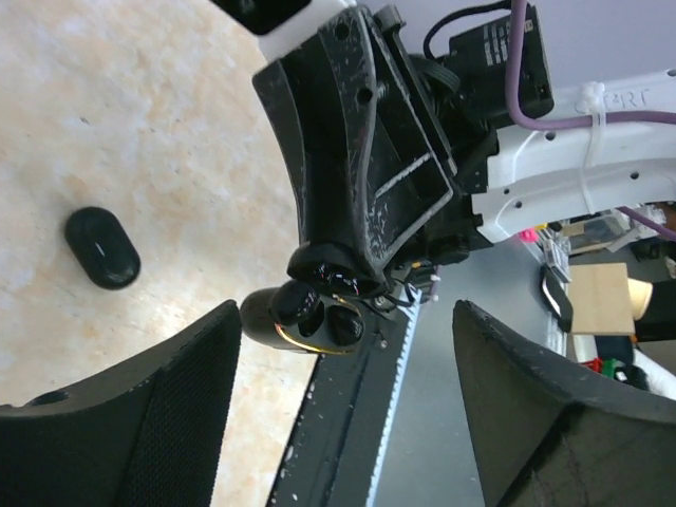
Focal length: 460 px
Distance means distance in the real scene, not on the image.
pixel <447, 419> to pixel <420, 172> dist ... 0.477 m
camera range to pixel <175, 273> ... 0.400 m
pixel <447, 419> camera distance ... 0.610 m
